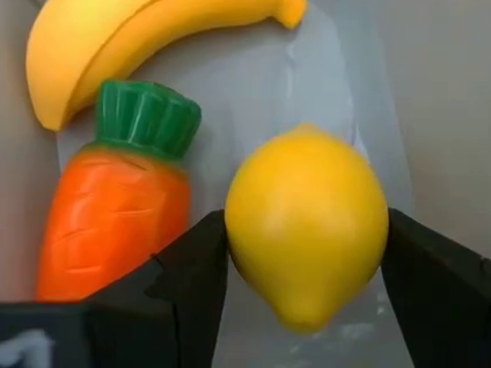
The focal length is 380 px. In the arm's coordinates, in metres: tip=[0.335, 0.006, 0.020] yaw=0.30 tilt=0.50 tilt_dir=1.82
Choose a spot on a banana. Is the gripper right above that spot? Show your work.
Banana: pixel (145, 15)
Going straight down, the gripper lands at: (303, 225)
Offset right in the picture ≈ -0.047 m
Offset up in the picture ≈ 0.061 m
Picture right, in the arm's axes = (cos(yaw), sin(yaw)) = (cos(0.30), sin(0.30)) = (0.955, 0.296)
Picture up, in the arm's axes = (-sin(yaw), cos(yaw)) = (-0.296, 0.955)
Move = offset right × picture right + offset up × picture up = -0.047 × (0.955, 0.296) + 0.061 × (-0.296, 0.955) = (-0.063, 0.044) m
Goal = tip + move = (0.335, 0.006) + (-0.063, 0.044) = (0.272, 0.050) m
Distance to move = √((-0.063)² + 0.044²) = 0.077 m
Lined up (within 0.02 m)? 0.077 ≥ 0.02, so no
